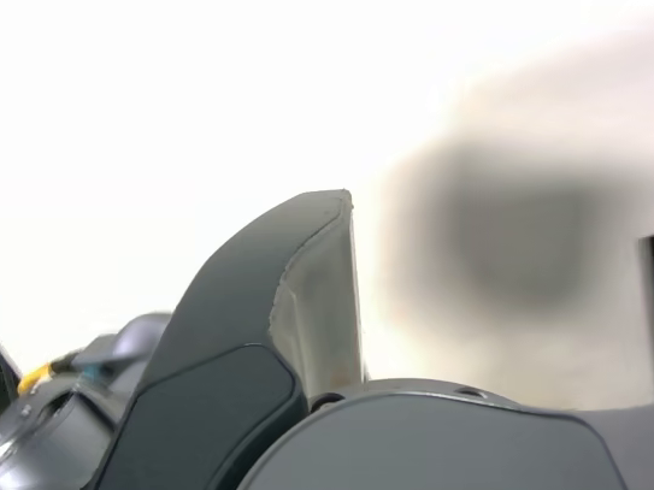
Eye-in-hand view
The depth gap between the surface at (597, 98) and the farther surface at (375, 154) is 38mm.
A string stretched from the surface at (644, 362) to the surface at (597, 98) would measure 155mm.
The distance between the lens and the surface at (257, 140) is 256mm.
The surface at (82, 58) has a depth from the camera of 260mm.
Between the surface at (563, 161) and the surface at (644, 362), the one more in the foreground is the surface at (563, 161).
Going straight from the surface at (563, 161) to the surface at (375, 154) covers 92mm.
